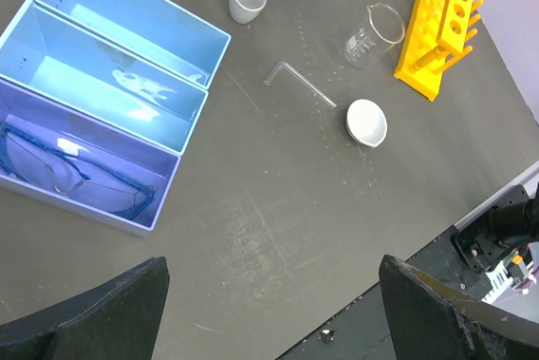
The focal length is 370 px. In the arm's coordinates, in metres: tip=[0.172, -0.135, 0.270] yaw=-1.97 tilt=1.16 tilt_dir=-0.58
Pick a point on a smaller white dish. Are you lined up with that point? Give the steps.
Smaller white dish: pixel (366, 123)
Where the gripper would land if lowered straight down: (179, 296)
Offset right in the image ≈ 0.235 m
Offset up in the image ≈ 0.235 m
Image right, in the arm's axes = (cos(yaw), sin(yaw)) = (cos(-1.97), sin(-1.97)) = (-0.389, -0.921)
Image up, in the arm's axes = (-sin(yaw), cos(yaw)) = (0.921, -0.389)
Move = offset right · image right + offset up · image up = 0.235 · (-0.389, -0.921) + 0.235 · (0.921, -0.389) = (0.125, -0.308) m
New position = tip + move = (0.172, -0.135) + (0.125, -0.308) = (0.297, -0.443) m
Length of the move = √(0.125² + (-0.308)²) = 0.332 m
Lined up (within 0.02 m)? 0.332 ≥ 0.02, so no
